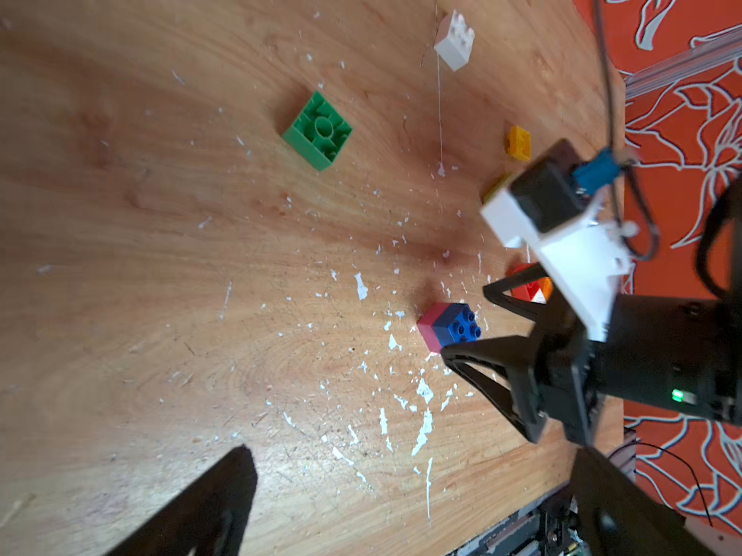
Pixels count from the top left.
> Wiping the photo from its left edge toward its right edge, which gets reached sooner, the small yellow lego brick seen at <520, 139> or the green brick seen at <318, 133>?
[a] the green brick [b] the small yellow lego brick
a
> Does nudging the green brick seen at <318, 133> on its left side, as the camera sees it, move it closer or farther, relative to the small yellow lego brick seen at <520, 139>?
[a] closer [b] farther
a
